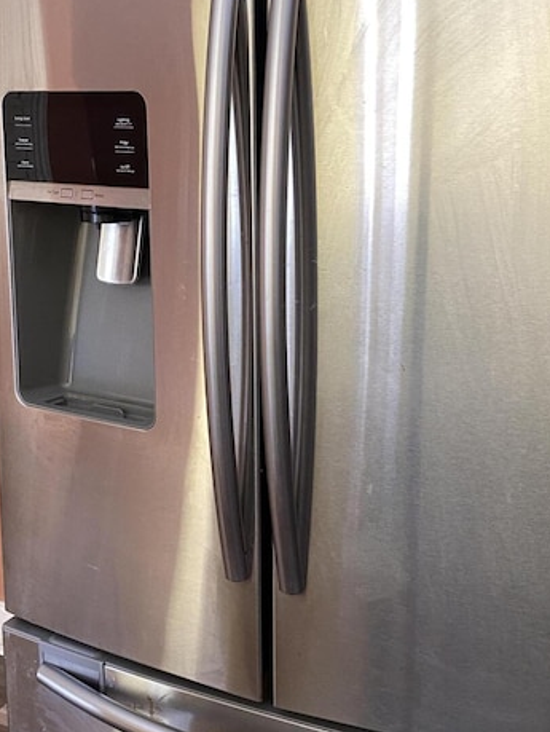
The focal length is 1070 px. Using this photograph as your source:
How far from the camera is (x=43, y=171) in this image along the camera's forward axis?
1.41m

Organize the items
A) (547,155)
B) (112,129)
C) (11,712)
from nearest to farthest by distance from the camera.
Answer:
(547,155) < (112,129) < (11,712)

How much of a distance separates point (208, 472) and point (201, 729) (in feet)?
1.19

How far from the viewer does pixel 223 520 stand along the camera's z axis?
1315 millimetres

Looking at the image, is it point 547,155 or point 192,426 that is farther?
point 192,426

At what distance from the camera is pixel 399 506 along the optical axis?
123cm

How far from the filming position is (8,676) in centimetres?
164

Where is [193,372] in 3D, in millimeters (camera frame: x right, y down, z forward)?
(-99, 7, 1307)

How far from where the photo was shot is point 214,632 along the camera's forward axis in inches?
55.0

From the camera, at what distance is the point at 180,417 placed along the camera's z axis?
1336 mm

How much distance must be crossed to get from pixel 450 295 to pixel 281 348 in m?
0.20

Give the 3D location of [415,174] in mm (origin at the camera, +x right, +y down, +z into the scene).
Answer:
(149, -204, 1130)

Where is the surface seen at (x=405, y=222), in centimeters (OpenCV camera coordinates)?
(14, -15, 115)

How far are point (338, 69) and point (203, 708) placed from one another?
84 cm

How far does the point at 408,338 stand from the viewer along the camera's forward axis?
3.86ft

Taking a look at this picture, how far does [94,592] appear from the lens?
59.0 inches

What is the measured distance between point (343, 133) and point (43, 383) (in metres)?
0.62

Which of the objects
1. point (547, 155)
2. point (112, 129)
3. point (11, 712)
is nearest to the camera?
point (547, 155)

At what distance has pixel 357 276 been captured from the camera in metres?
1.18

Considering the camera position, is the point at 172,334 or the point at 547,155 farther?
the point at 172,334

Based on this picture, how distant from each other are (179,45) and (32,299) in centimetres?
45

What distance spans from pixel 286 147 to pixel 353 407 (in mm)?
302

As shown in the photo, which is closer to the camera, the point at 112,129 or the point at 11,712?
the point at 112,129
